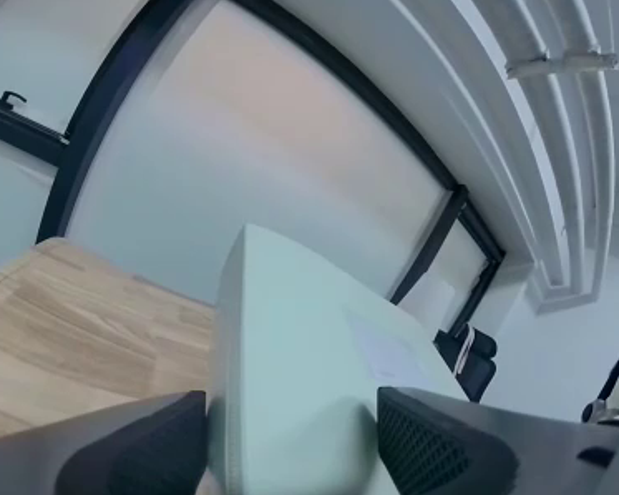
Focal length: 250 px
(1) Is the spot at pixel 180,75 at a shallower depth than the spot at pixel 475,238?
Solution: Yes
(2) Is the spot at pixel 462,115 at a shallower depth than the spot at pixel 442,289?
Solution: No
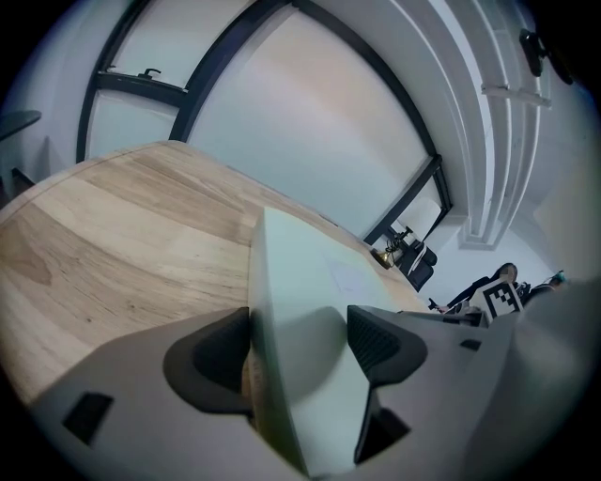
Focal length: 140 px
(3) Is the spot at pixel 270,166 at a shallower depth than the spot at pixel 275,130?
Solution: No
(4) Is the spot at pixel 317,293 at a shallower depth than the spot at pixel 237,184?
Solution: Yes
